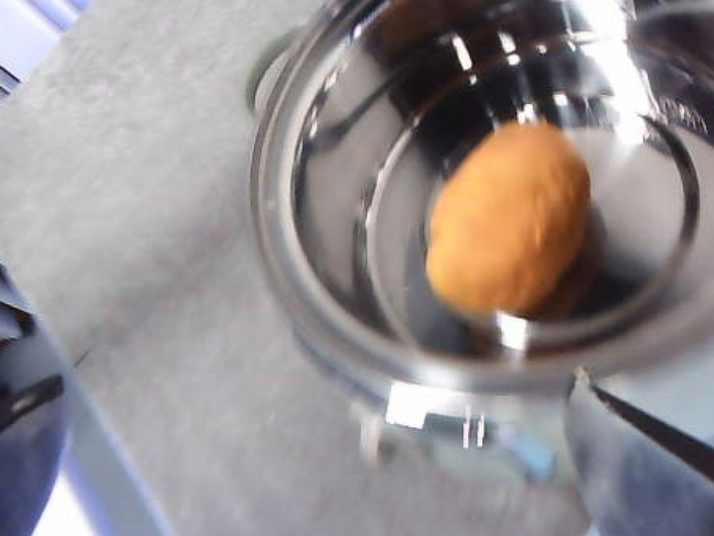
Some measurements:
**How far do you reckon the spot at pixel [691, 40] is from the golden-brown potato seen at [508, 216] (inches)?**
4.2 inches

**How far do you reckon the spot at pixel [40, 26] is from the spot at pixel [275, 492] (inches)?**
47.0 inches

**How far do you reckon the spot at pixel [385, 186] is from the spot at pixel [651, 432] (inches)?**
11.1 inches

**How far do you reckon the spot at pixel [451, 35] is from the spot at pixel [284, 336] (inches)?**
8.1 inches

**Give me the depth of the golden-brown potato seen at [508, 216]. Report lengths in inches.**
11.8 inches

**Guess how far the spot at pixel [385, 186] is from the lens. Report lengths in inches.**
15.1 inches

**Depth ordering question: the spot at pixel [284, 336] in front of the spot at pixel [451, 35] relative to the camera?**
No

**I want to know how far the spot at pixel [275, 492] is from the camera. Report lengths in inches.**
16.0 inches

